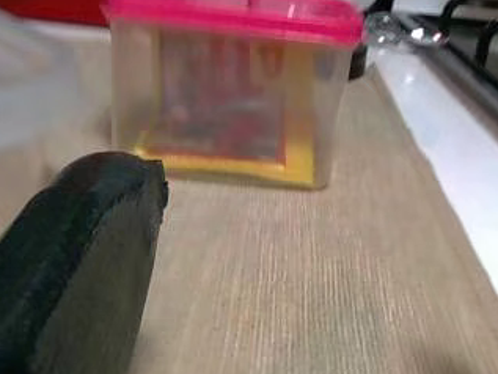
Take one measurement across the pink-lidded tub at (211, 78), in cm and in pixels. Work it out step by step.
Actual size ~ 8.8 cm
Edges: (111, 67), (340, 93)
Apparent size = sqrt((340 - 111)**2 + (93 - 67)**2) = 230 px
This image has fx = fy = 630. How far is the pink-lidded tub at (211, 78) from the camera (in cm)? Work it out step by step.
Depth = focal length * actual size / apparent size = 630 * 8.8 / 230 = 24.1 cm
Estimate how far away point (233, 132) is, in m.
0.244
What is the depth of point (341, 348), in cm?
14.9
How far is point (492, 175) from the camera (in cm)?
25.0
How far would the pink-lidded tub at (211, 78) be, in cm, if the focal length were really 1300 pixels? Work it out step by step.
Depth = focal length * actual size / apparent size = 1300 * 8.8 / 230 = 49.7 cm
